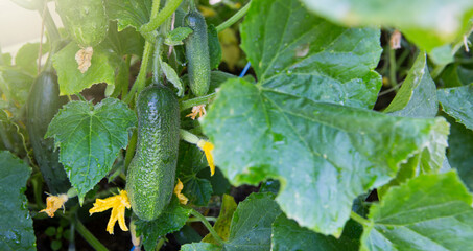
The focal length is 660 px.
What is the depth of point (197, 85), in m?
0.584
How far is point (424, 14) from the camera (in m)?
0.341
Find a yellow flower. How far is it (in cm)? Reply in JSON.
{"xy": [116, 209], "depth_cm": 60.4}
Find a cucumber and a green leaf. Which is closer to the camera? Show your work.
Cucumber: pixel (155, 153), depth ≈ 57.1 cm
Green leaf: pixel (311, 147), depth ≈ 47.8 cm
Depths: 47.8 < 57.1
Closer: green leaf
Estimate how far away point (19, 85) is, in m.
0.719
